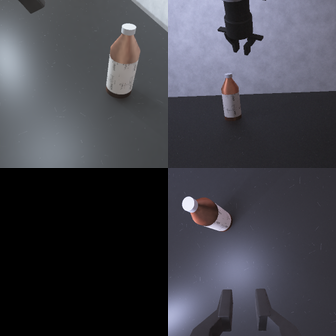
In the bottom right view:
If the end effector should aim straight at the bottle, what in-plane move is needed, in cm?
It needs 8 cm to the left and 4 cm up.
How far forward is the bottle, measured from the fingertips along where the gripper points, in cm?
I'd say 22 cm.
